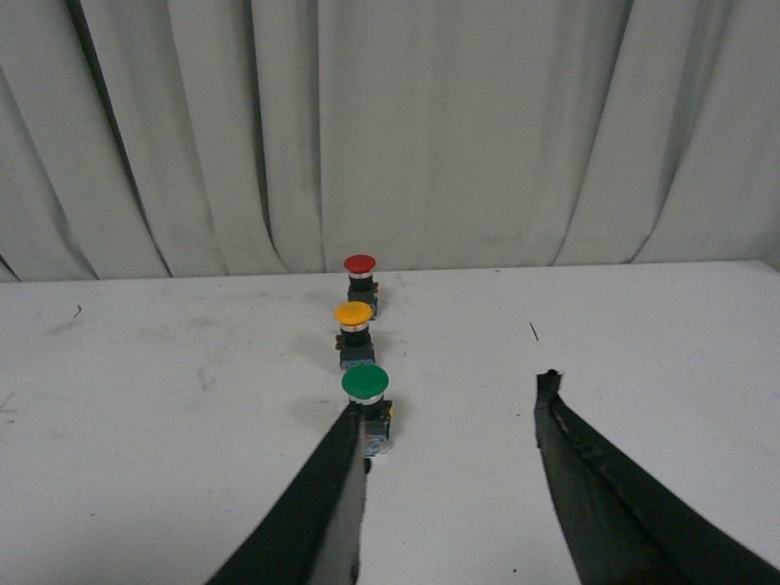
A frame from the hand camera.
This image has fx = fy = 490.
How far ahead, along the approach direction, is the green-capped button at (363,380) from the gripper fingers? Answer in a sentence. Moving straight along its axis, the tool tip reaches the level of the green-capped button at (363,380) after 0.231 metres.
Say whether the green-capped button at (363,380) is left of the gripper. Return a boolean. True
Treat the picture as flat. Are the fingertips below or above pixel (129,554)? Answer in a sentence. The fingertips appear above pixel (129,554) in the picture.
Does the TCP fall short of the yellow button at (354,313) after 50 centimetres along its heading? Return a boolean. False
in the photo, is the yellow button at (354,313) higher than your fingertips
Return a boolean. True.
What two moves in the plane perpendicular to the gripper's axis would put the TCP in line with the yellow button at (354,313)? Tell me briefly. Go 0.046 metres to the left and 0.184 metres down.
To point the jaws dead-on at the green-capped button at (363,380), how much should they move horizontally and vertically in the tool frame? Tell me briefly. You'd move 0.031 metres to the left and 0.185 metres down.
